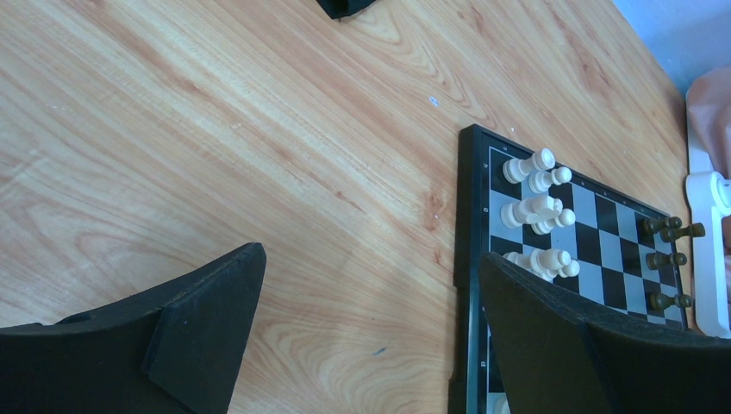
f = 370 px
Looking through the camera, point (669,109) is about 48 centimeters away.
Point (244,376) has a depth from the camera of 17 centimeters.
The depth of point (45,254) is 14 centimeters.
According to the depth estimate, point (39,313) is 14 centimeters from the camera.
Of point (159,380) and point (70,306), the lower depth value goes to point (159,380).
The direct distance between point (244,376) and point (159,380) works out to 10 centimeters.
